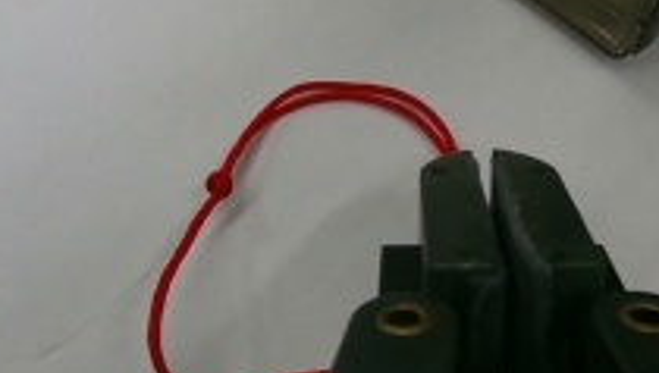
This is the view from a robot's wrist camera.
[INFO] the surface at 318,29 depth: 0.137 m
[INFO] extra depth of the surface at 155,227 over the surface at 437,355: 0.054 m
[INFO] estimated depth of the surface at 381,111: 0.127 m
